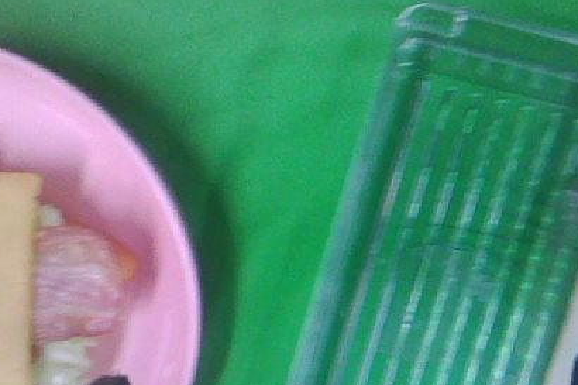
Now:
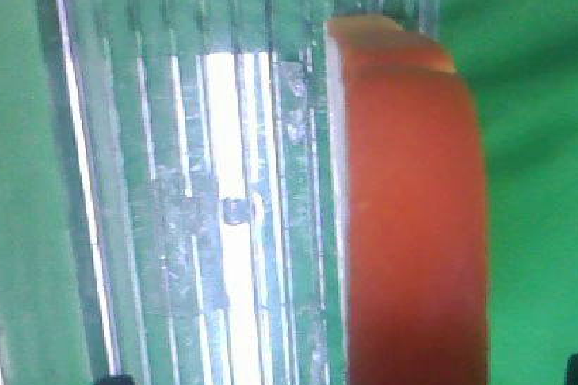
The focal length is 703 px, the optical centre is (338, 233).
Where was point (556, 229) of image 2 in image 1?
out of view
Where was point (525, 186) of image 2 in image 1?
out of view
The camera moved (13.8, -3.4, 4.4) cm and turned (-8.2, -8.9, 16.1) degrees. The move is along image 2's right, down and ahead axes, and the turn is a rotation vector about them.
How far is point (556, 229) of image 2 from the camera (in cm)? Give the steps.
Match in image 1: out of view, so can't triangulate
Estimated depth ≈ 23.0 cm
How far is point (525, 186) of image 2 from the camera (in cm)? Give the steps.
Match in image 1: out of view, so can't triangulate
Estimated depth ≈ 22.7 cm
